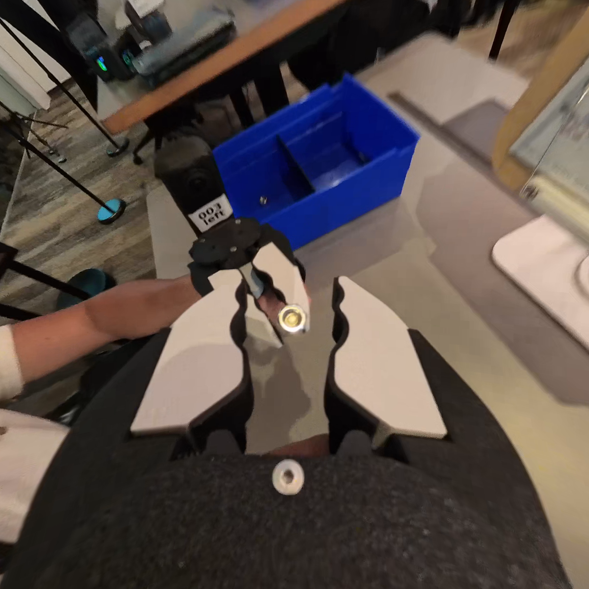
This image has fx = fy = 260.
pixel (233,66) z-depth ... 0.56 meters
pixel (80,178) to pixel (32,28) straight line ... 1.25 meters
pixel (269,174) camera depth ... 0.51 meters
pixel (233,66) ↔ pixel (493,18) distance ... 2.12 meters
